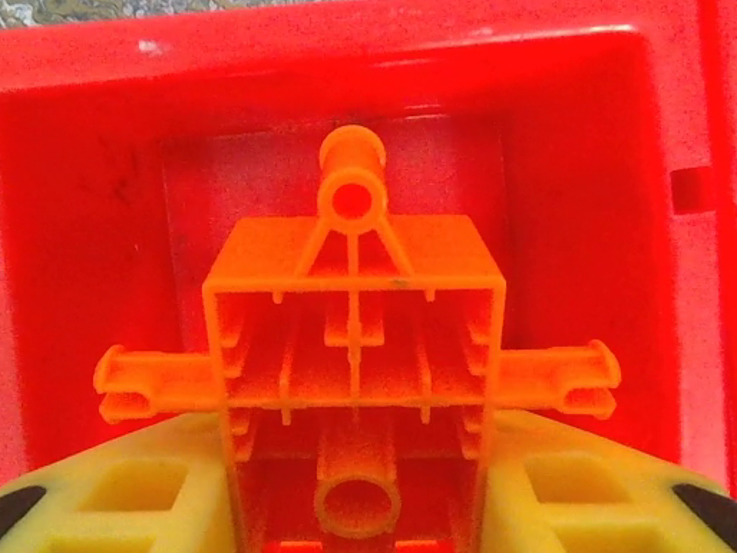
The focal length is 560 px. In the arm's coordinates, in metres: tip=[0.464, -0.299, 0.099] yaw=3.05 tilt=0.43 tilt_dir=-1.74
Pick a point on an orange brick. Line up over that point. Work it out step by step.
Orange brick: pixel (354, 334)
Where the gripper would land: (354, 431)
Offset right in the picture ~ -0.001 m
Offset up in the picture ~ 0.021 m
Picture right, in the arm's axes = (cos(yaw), sin(yaw)) = (cos(3.05), sin(3.05)) = (-0.996, 0.091)
Picture up, in the arm's axes = (-sin(yaw), cos(yaw)) = (-0.091, -0.996)
Move = offset right * picture right + offset up * picture up = -0.001 * (-0.996, 0.091) + 0.021 * (-0.091, -0.996) = (-0.001, -0.021) m
Target = tip + move = (0.464, -0.299) + (-0.001, -0.021) = (0.463, -0.320) m
Length of the move = sqrt((-0.001)**2 + (-0.021)**2) = 0.021 m
Already lined up (within 0.02 m)? 0.021 >= 0.02, so no
